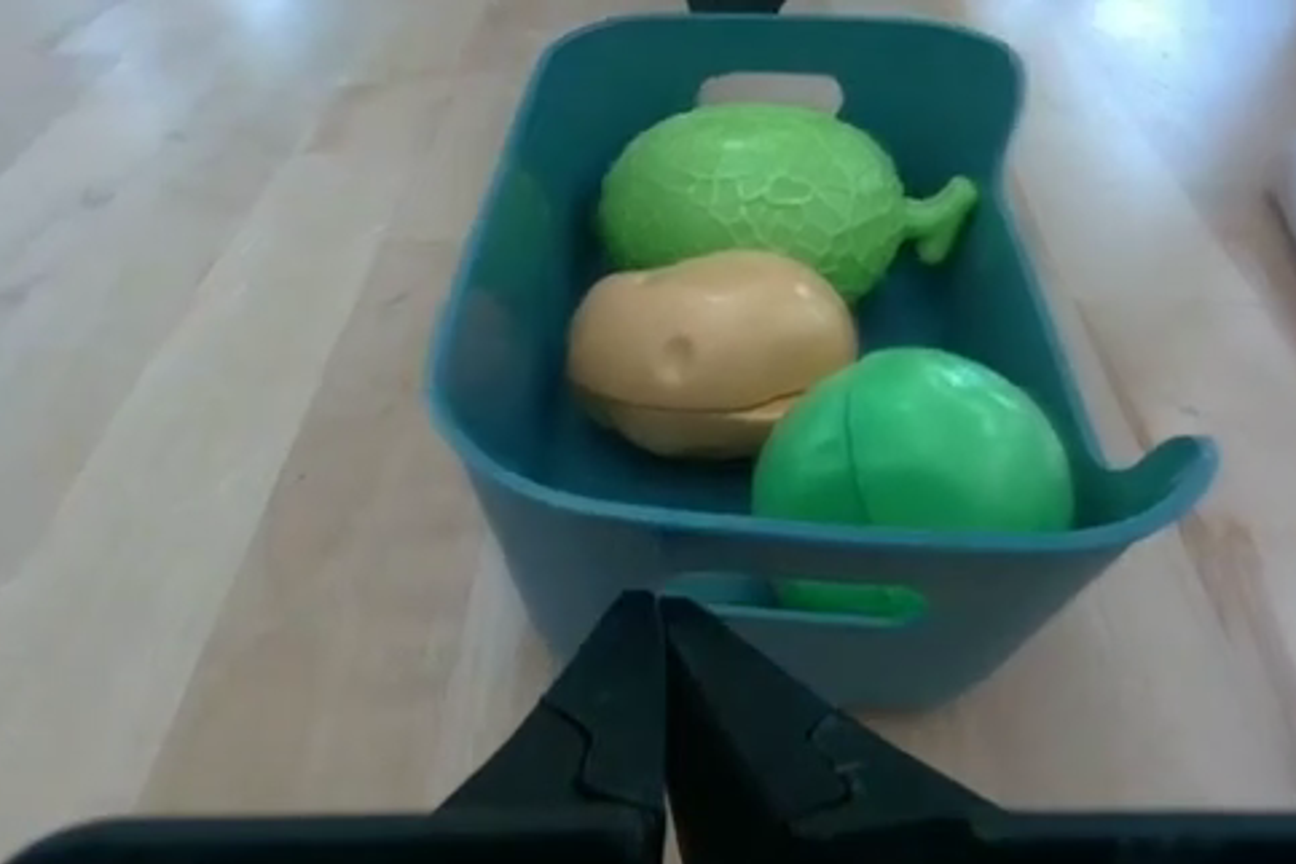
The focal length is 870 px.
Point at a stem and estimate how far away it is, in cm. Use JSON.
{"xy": [937, 221], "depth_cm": 19.4}
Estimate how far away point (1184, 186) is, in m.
0.261
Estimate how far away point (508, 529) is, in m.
0.123
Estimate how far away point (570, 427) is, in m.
0.196
